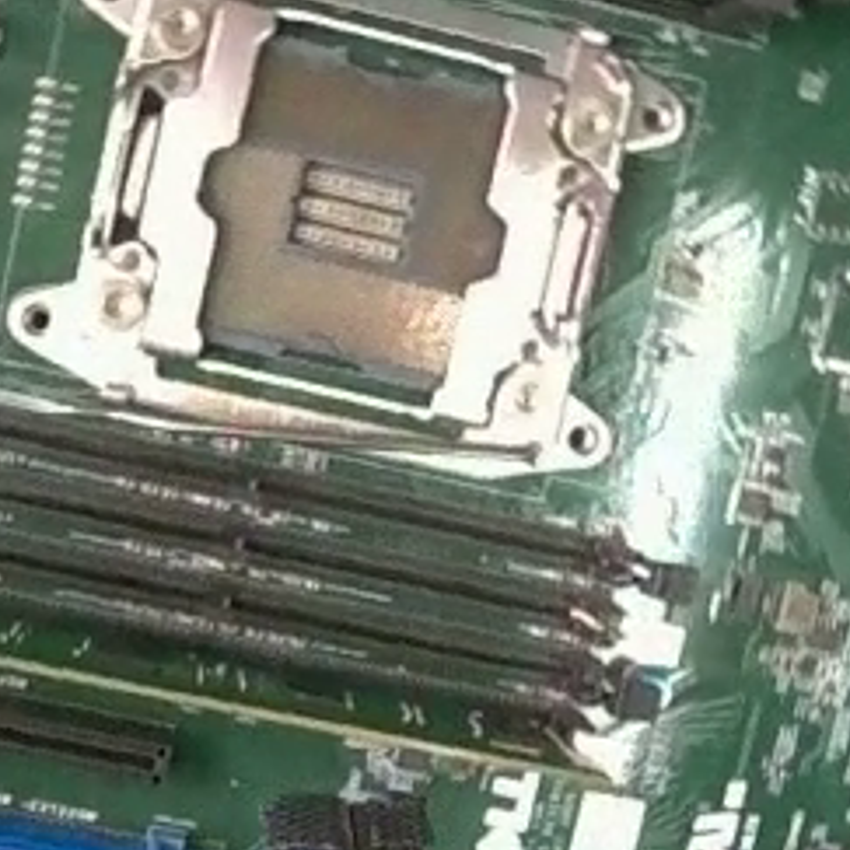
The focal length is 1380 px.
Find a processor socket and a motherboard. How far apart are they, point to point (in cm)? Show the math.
Processor socket: at (351, 194), depth ≈ 23.0 cm
Motherboard: at (197, 236), depth ≈ 22.5 cm
Gap in the image plane ≈ 2.7 cm
Depth gap = 23.0 − 22.5 = 0.5 cm
Distance = √(gap in the image plane² + depth gap²) = √(2.7² + 0.5²) = 2.7 cm
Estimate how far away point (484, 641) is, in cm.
23.5
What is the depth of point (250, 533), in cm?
23.0
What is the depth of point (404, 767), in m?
0.239
